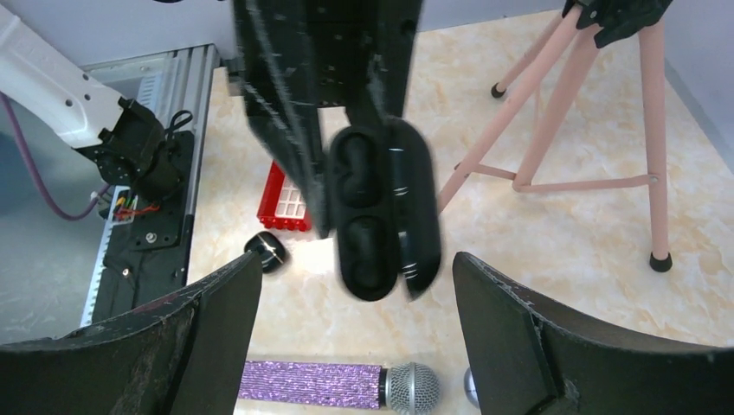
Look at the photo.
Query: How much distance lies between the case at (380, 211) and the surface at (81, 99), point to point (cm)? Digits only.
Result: 40
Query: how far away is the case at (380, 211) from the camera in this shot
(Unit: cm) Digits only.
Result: 13
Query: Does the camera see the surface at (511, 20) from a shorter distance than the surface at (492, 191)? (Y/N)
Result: N
